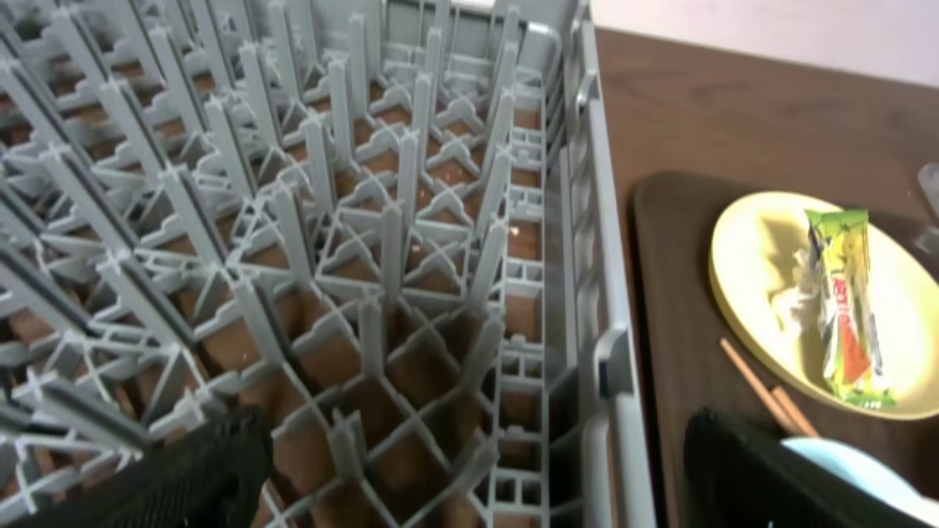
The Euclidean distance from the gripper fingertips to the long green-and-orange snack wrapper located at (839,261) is 13.3 inches.
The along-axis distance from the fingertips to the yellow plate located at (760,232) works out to 11.0 inches.
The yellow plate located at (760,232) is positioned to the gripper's right.
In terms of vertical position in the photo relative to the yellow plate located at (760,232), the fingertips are further down.
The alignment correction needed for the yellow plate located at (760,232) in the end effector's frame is 9.0 inches right and 2.8 inches down.
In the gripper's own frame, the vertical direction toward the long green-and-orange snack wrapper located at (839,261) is down.
